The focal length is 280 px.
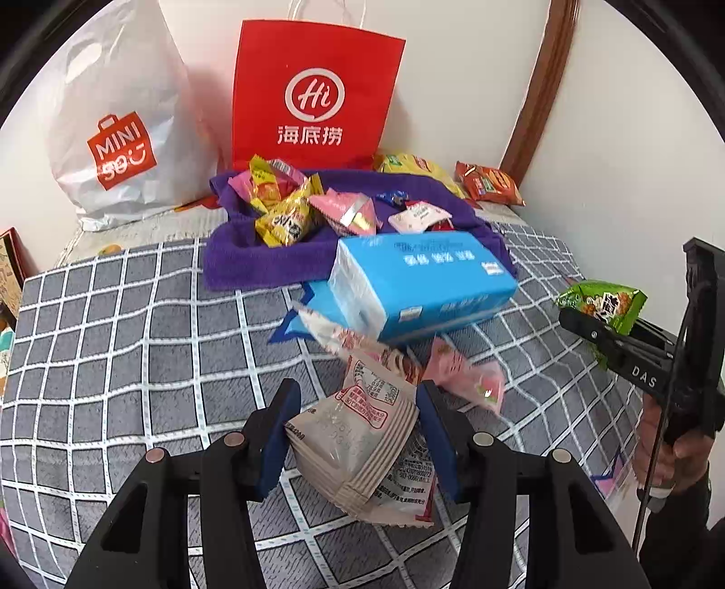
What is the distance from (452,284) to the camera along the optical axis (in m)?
0.207

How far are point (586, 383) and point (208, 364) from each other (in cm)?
37.7

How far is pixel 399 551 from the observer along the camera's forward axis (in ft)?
0.396

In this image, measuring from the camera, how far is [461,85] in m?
0.422

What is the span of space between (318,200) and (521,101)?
68.6 centimetres

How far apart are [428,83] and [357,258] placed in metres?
0.496

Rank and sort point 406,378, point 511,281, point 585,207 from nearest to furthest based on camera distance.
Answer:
point 406,378
point 511,281
point 585,207

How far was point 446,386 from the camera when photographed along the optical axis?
0.194m

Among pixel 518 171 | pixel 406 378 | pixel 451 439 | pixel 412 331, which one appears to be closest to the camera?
pixel 451 439

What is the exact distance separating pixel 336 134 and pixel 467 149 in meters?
0.400

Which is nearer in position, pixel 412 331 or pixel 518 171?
pixel 412 331

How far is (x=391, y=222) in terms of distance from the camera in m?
0.352

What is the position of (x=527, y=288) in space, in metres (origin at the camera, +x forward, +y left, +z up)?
(0.331, -0.233, 0.037)

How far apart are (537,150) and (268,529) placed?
88.8 centimetres

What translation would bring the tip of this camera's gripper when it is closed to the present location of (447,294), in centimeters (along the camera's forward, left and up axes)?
(6.9, -6.8, 5.0)

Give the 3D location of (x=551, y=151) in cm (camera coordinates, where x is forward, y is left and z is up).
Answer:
(50.2, -50.7, 42.7)

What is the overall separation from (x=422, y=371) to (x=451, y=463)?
141 mm

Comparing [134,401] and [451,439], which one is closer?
[451,439]

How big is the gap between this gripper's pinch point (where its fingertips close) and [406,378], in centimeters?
6.8

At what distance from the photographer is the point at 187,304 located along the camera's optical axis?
0.686 ft

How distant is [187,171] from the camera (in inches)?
11.25

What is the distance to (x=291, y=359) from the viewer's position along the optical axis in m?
0.200

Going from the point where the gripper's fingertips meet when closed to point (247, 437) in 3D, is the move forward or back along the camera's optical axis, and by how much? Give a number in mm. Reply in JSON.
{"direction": "back", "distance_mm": 56}

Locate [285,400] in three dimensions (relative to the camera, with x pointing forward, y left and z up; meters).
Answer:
(0.099, 0.027, -0.032)

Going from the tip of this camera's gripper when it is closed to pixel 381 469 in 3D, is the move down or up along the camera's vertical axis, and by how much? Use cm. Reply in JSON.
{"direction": "down", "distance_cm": 2.3}

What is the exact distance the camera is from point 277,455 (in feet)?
0.263
